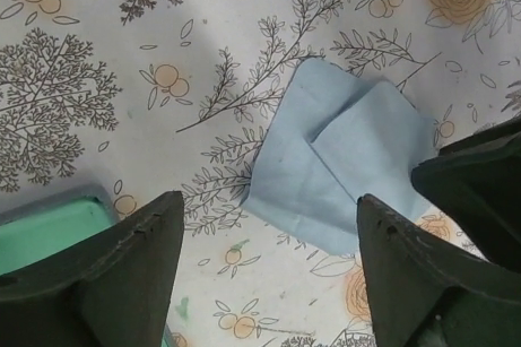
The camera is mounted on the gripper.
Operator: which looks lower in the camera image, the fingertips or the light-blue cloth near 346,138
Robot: In the camera image, the fingertips appear lower than the light-blue cloth near 346,138.
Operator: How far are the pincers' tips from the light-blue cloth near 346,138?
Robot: Distance is 8.6 centimeters.
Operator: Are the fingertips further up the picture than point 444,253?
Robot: Yes.
